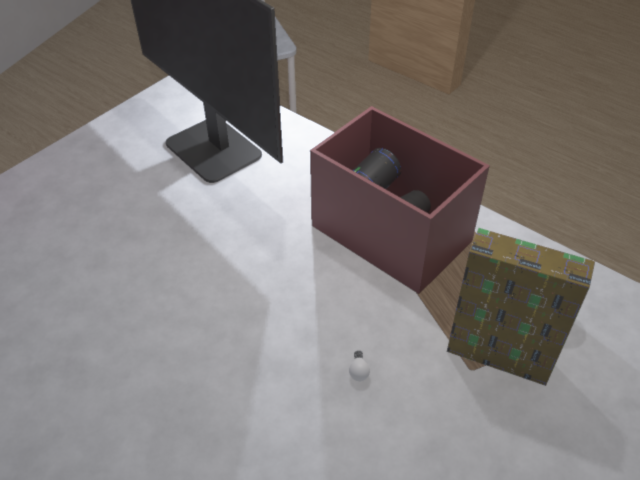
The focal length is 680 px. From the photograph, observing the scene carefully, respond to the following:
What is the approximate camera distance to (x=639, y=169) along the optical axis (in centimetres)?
294.7

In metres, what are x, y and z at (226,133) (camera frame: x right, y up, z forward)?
(-0.232, 0.265, 1.690)

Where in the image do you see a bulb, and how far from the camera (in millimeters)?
[359,367], 1241 millimeters

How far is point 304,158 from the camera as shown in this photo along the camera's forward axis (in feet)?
5.60

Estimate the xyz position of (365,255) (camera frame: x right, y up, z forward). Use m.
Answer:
(0.098, -0.033, 1.458)

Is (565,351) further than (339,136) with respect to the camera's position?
No

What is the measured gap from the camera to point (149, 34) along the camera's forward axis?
66.14 inches

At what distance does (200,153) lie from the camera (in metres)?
1.71

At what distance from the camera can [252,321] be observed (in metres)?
1.36

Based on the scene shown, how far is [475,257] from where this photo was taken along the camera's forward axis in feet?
3.61

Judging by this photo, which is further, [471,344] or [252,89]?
[252,89]

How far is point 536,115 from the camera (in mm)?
3217

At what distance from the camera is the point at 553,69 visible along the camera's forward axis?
3484 mm

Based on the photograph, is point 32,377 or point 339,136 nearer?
point 32,377

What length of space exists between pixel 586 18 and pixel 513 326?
322.3 centimetres

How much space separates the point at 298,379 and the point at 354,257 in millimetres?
326

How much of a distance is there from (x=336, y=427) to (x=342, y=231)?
0.44 meters

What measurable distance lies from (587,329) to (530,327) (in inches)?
9.79
